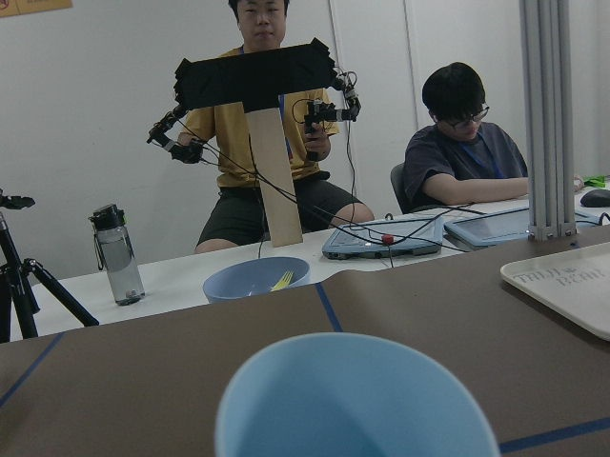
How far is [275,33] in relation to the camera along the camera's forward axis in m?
1.614

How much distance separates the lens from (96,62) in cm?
228.6

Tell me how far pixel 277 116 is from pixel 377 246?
0.460m

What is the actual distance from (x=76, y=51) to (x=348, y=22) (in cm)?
144.1

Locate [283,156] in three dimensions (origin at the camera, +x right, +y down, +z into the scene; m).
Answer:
(-0.062, -0.211, 1.253)

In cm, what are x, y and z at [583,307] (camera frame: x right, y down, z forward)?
(31.7, 8.7, 50.3)

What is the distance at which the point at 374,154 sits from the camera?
2.644 m

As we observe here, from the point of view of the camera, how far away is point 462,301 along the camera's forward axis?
569 millimetres

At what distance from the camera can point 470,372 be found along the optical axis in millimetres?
427

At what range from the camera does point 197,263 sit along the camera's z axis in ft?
4.194

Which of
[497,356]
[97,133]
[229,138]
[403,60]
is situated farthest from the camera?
[403,60]

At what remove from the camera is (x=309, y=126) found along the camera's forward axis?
1.445 m

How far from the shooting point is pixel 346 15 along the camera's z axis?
2.445 metres

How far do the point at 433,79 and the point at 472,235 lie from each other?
27.90 inches

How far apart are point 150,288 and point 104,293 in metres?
0.132

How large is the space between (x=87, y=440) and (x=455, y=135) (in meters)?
1.465

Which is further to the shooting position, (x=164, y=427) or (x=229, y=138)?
(x=229, y=138)

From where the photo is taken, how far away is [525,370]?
41.5cm

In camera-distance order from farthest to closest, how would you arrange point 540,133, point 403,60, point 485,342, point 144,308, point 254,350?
point 403,60 > point 144,308 > point 540,133 > point 254,350 > point 485,342

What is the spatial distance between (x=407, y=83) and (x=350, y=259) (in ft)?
6.002

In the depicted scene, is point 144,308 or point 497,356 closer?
point 497,356

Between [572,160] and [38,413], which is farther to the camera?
[572,160]

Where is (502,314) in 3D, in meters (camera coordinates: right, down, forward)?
(0.232, 0.099, 0.521)
